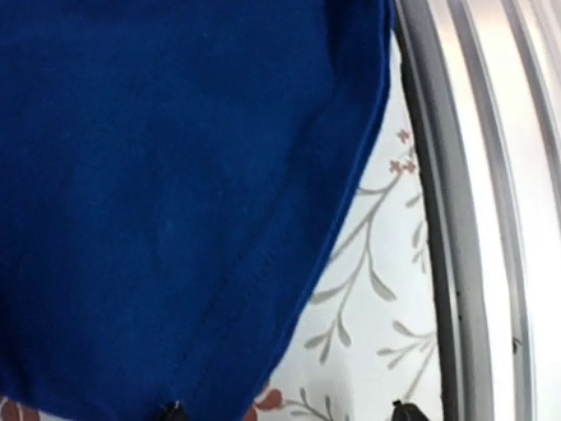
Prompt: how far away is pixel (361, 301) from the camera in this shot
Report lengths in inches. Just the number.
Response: 4.6

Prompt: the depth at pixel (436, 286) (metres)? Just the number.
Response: 0.123

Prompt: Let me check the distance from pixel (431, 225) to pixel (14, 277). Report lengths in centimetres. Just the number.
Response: 12.0

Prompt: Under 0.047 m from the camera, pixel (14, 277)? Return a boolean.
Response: False

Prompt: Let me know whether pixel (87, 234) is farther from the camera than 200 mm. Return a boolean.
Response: False

